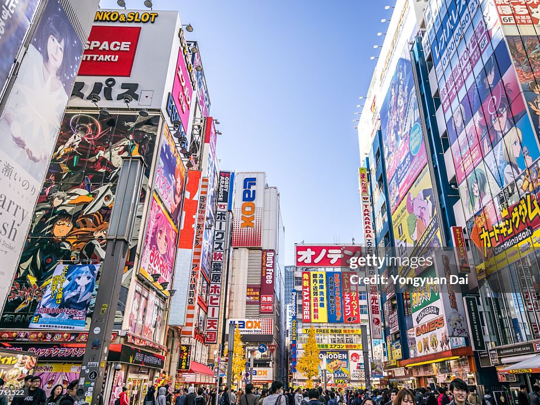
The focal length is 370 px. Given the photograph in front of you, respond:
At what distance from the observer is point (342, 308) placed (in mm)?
64140

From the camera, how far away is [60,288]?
66.4 feet

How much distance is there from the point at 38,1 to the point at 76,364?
16.2 m

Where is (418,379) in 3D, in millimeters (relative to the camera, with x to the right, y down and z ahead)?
(13167, 15629, 32697)

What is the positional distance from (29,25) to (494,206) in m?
24.2

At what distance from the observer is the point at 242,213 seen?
7251 centimetres

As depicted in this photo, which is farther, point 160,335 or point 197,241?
point 197,241

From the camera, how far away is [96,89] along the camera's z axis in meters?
26.2

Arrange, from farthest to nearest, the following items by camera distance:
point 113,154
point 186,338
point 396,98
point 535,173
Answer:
point 396,98, point 186,338, point 113,154, point 535,173

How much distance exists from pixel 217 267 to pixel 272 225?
2945 centimetres

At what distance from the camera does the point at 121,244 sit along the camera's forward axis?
8.88 m

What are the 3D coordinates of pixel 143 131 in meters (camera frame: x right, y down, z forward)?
(-8.40, -4.74, 25.20)

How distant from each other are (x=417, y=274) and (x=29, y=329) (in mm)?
29454

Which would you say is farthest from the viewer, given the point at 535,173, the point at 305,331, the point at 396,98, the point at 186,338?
the point at 305,331

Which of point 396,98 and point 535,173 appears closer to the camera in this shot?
point 535,173

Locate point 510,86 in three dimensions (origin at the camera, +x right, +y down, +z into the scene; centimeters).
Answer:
(1343, -650, 2051)

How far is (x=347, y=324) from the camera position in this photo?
64608mm

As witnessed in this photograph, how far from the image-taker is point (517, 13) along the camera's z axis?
2209 cm

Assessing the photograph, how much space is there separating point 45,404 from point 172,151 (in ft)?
72.2

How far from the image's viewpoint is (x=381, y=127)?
47.8m

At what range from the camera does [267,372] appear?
61.0m

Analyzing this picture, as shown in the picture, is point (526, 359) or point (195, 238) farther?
point (195, 238)

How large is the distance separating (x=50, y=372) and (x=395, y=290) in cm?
3366
